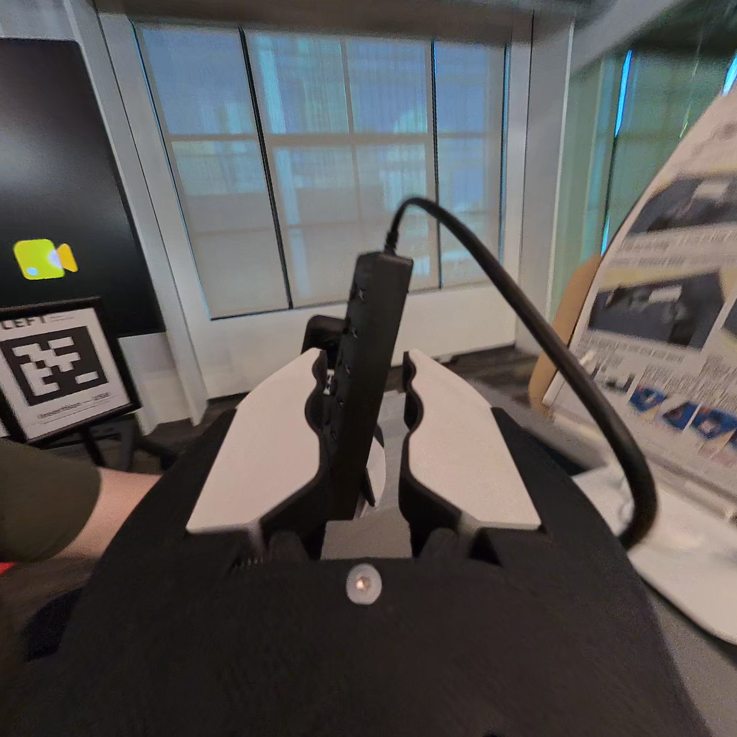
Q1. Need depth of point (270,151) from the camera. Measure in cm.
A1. approximately 254.5 centimeters

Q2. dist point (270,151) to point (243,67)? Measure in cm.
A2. approximately 55.2 centimeters

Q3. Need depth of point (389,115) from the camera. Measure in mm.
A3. approximately 2705 millimeters

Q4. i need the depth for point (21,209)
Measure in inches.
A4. approximately 42.8 inches

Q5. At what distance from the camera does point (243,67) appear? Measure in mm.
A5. approximately 2345 millimeters

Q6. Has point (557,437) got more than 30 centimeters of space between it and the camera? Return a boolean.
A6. true

